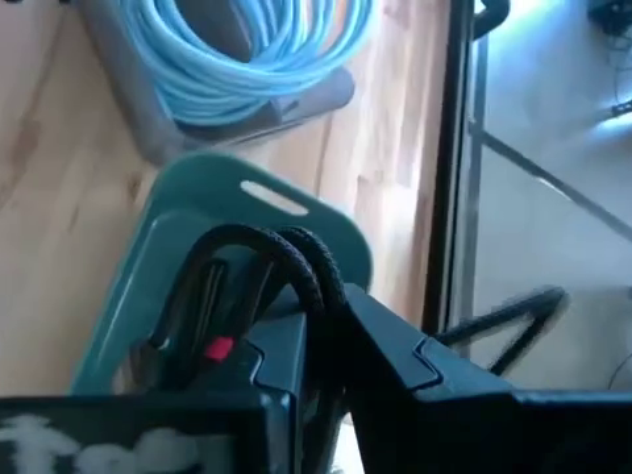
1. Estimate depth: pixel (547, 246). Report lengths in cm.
214.6 cm from the camera.
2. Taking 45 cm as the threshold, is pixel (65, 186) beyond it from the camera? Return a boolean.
false
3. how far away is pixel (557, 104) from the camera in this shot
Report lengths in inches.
It's 96.2 in away.
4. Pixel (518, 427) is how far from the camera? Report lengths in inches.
Close to 1.6 in.
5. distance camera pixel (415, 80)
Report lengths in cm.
Roughly 45.5 cm from the viewpoint.
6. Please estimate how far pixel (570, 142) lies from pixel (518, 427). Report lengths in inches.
111.4 in or so.
